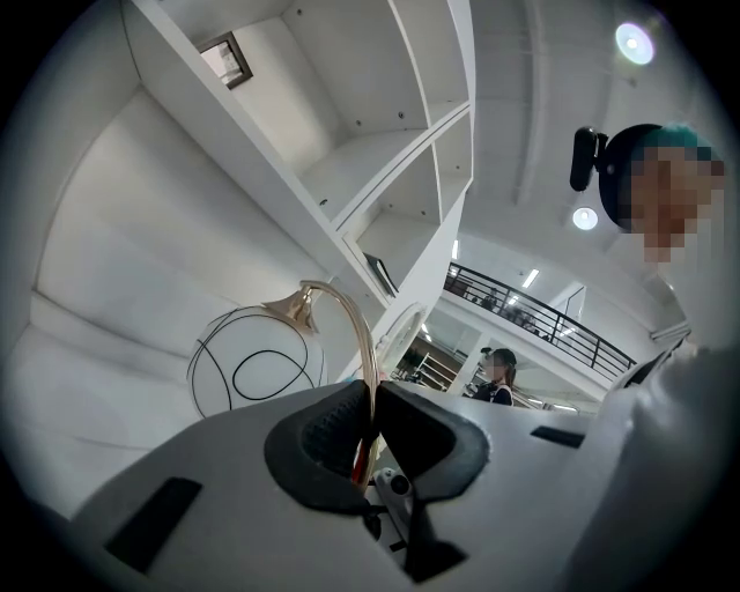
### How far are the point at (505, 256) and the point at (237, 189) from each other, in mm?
roughly 5904 mm

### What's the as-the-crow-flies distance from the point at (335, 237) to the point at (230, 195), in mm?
roughly 274 mm

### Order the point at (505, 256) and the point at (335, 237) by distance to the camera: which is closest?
the point at (335, 237)

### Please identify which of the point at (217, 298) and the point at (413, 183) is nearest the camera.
the point at (217, 298)

